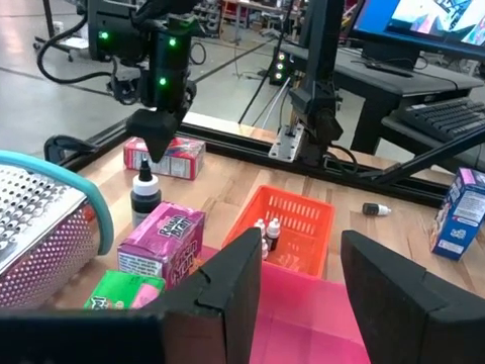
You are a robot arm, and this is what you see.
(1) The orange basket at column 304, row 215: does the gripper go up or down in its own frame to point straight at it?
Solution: Move the gripper down.
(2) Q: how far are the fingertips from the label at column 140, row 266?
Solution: Close to 0.18 metres.
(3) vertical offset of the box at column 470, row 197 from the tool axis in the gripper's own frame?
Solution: Move the gripper 0.11 metres down.
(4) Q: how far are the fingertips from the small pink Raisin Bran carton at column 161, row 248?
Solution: Close to 0.17 metres.
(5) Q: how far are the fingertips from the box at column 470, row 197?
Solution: Close to 0.43 metres.
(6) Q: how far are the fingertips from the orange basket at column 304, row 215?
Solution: Close to 0.37 metres.
